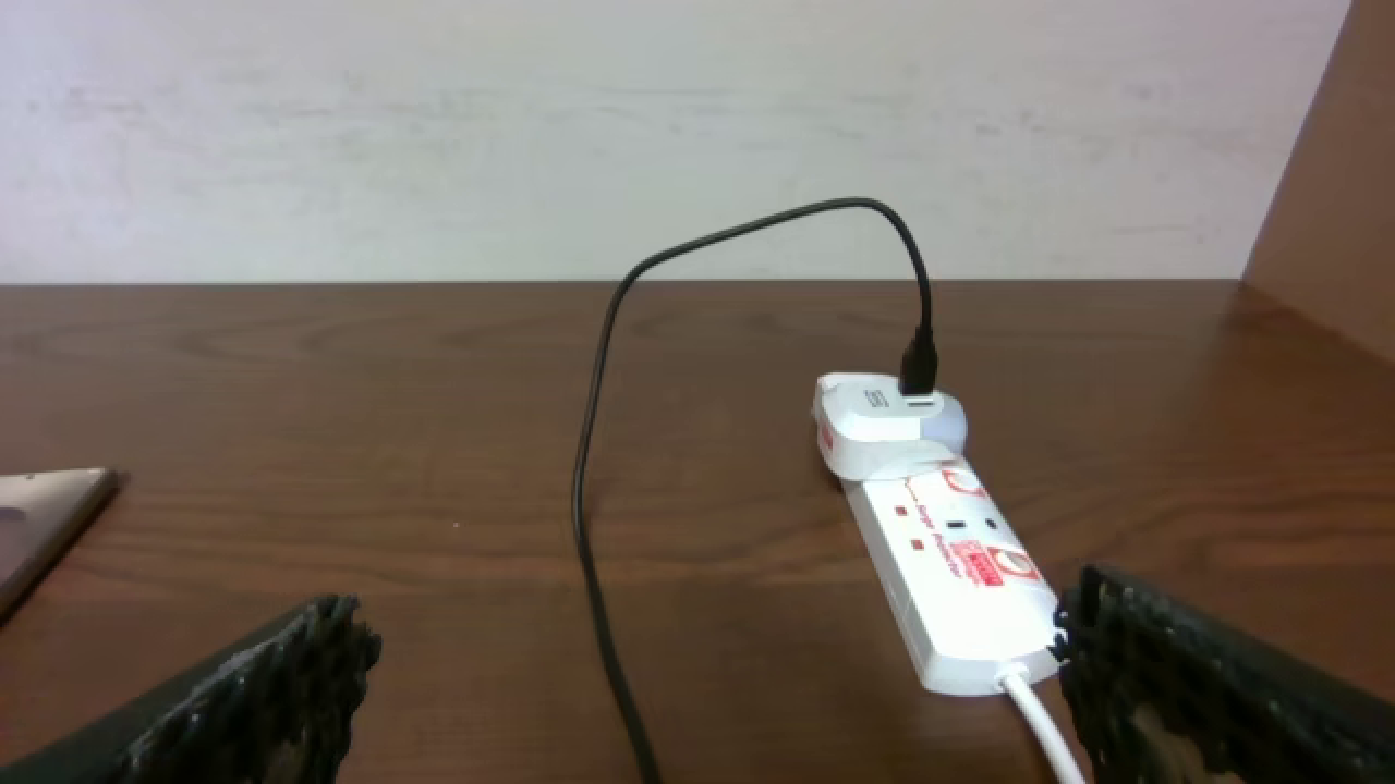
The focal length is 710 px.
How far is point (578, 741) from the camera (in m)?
0.25
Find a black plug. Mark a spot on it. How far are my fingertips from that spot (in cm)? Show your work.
Where the fingertips would meet: pixel (689, 648), depth ≈ 9.5 cm
Black plug: pixel (923, 358), depth ≈ 34.2 cm
Forward = object depth - fingertip depth = 34.2 - 9.5 = 24.7 cm
Right of the fingertips ≈ 11.2 cm
Down from the fingertips ≈ -5.0 cm
Distance = √(forward² + right² + down²) = √(24.7² + 11.2² + (-5.0)²) = 27.6 cm
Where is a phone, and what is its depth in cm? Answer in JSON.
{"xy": [51, 501], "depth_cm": 34.5}
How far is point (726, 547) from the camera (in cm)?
33.9
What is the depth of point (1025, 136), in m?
0.57
